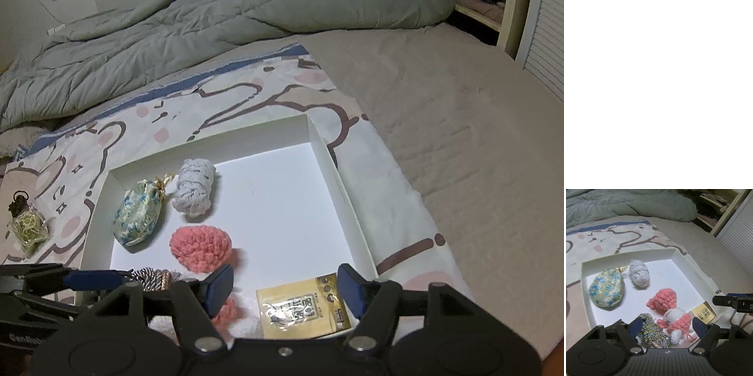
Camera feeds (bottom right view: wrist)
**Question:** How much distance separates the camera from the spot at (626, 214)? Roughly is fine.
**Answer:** 24 inches

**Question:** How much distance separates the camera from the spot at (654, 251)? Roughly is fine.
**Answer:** 13 inches

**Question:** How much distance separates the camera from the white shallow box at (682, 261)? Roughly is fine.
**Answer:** 15 inches

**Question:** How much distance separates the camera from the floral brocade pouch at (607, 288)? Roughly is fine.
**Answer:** 8 inches

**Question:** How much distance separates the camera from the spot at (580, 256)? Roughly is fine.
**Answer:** 11 inches

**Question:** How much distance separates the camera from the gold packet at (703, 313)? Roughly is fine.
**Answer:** 10 inches

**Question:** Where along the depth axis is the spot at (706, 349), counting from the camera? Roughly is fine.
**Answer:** 2 inches

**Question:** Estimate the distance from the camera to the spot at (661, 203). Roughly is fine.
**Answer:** 30 inches

